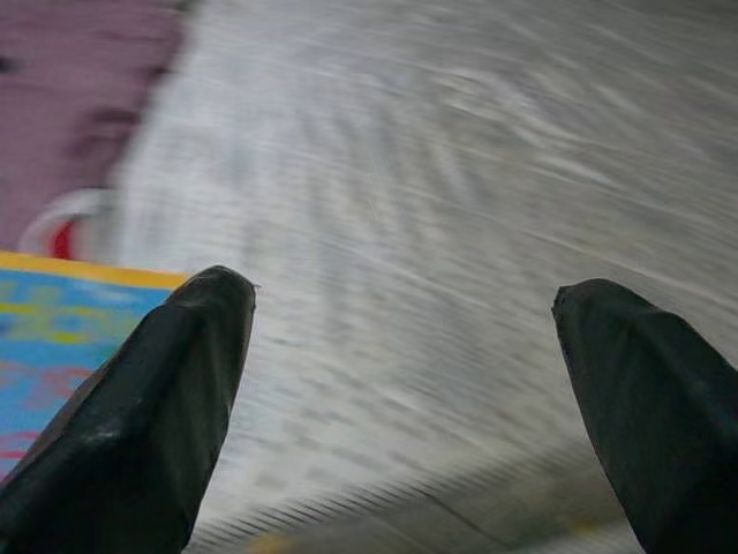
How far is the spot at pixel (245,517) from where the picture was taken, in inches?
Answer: Maybe 9.8 in.
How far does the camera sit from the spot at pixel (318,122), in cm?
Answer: About 56.5 cm from the camera.
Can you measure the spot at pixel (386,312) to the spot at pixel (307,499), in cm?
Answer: approx 14.1 cm
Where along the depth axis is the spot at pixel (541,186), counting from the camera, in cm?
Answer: Roughly 46.1 cm from the viewpoint.
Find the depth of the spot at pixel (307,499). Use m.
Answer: The spot at pixel (307,499) sits about 0.254 m away.
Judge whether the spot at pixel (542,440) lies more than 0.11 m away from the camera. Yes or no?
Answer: Yes.
